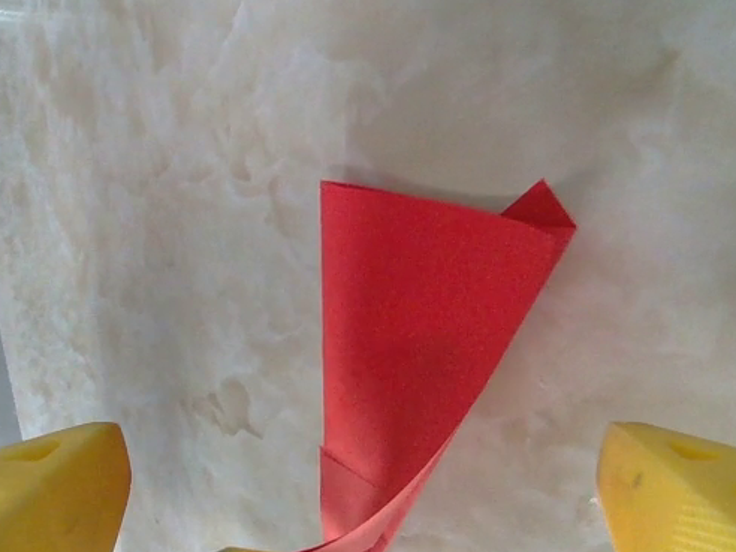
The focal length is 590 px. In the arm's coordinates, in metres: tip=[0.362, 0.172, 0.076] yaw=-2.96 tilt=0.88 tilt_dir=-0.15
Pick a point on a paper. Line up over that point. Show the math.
Paper: at (428, 299)
Going straight down, the gripper lands at: (574, 345)
Error right in the image ~ -0.042 m
Error up in the image ~ 0.002 m
Image right, in the arm's axes = (cos(yaw), sin(yaw)) = (cos(-2.96), sin(-2.96)) = (-0.984, -0.181)
Image up, in the arm's axes = (-sin(yaw), cos(yaw)) = (0.181, -0.984)
Move = error right * image right + error up * image up = -0.042 * (-0.984, -0.181) + 0.002 * (0.181, -0.984) = (0.042, 0.006) m
Goal = tip + move = (0.362, 0.172) + (0.042, 0.006) = (0.404, 0.178) m
Length of the move = sqrt(0.042**2 + 0.006**2) = 0.042 m
Lined up before the move (within 0.02 m)? 0.042 >= 0.02, so no
